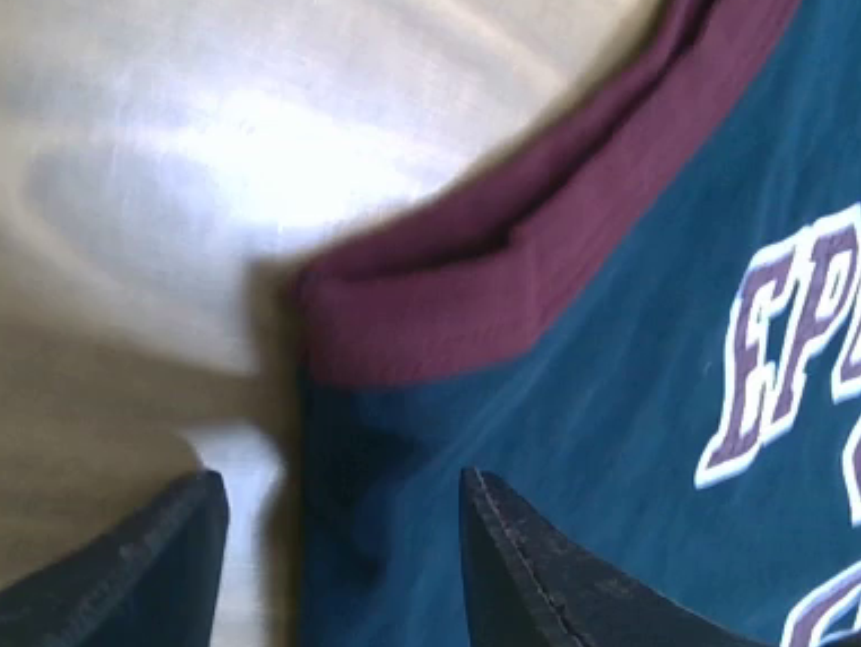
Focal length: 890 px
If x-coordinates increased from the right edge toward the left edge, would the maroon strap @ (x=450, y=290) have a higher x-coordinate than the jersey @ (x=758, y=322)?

Yes.

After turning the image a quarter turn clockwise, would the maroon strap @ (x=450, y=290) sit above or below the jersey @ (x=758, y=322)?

Above.

